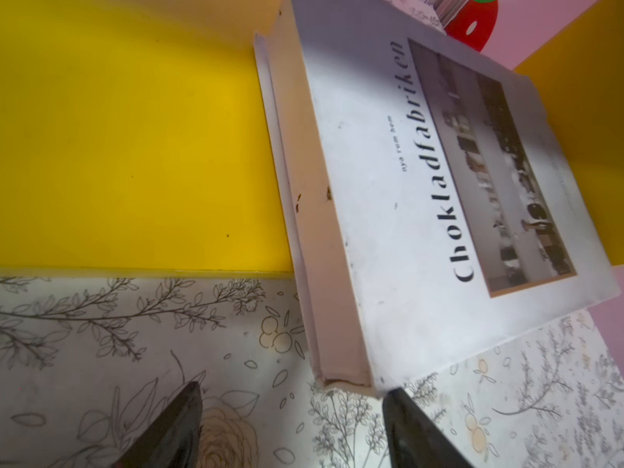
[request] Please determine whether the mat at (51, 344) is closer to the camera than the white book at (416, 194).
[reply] Yes
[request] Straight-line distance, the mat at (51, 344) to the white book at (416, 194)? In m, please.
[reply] 0.148 m
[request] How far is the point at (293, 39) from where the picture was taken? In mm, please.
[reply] 119 mm
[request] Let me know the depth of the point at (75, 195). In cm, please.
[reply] 9.1 cm
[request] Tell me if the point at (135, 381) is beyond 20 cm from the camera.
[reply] No
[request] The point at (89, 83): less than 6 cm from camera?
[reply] No
